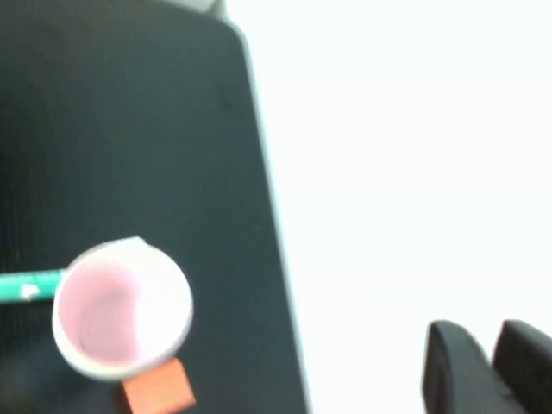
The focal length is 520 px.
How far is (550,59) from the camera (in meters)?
0.413

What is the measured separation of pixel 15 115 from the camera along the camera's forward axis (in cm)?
47.8

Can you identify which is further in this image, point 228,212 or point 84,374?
point 228,212

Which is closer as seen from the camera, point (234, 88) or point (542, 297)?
point (542, 297)

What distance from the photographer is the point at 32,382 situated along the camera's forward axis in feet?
1.353

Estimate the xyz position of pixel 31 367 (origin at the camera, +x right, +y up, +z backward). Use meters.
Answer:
(-0.188, -0.122, -0.415)

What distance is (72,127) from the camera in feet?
1.660

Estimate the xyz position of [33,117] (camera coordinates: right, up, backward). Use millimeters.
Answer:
(-218, 89, -487)

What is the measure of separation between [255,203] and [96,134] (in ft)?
0.616

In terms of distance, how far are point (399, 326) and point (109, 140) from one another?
0.339 meters

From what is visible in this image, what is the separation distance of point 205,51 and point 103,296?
346 millimetres

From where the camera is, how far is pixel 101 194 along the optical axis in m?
0.495

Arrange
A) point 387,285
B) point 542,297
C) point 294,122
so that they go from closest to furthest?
1. point 542,297
2. point 387,285
3. point 294,122

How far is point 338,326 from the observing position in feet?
1.836

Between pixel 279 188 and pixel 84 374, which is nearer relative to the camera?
pixel 84 374

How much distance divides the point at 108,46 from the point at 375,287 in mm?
384

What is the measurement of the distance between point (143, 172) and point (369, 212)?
0.770 ft

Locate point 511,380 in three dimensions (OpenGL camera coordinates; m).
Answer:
(0.049, -0.034, -0.106)

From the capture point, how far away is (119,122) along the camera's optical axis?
53.7cm

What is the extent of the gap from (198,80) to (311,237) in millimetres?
230

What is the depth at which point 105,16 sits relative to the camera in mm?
585

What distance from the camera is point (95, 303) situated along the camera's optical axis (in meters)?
0.441

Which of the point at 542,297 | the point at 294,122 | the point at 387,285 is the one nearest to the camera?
the point at 542,297
